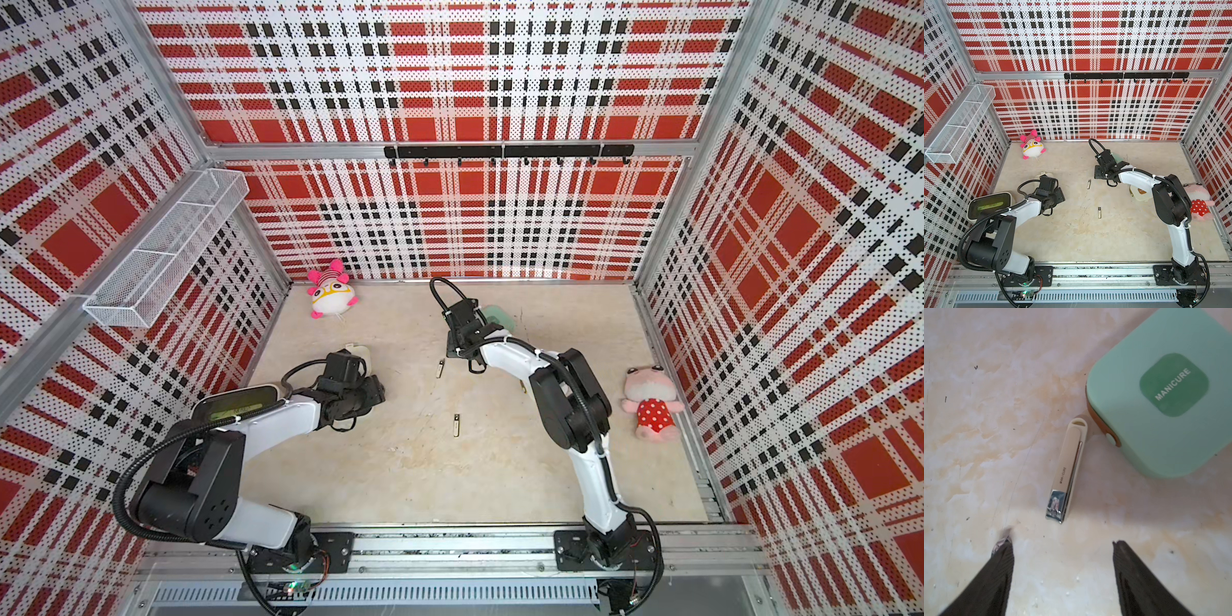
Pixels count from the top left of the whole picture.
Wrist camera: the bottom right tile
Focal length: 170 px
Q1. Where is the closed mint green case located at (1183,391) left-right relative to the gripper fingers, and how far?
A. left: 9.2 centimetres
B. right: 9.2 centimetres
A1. B. right: 9.2 centimetres

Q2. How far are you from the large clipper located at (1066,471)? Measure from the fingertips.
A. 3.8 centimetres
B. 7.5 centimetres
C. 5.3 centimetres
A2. B. 7.5 centimetres

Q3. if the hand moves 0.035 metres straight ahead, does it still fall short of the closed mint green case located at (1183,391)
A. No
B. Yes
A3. B. Yes

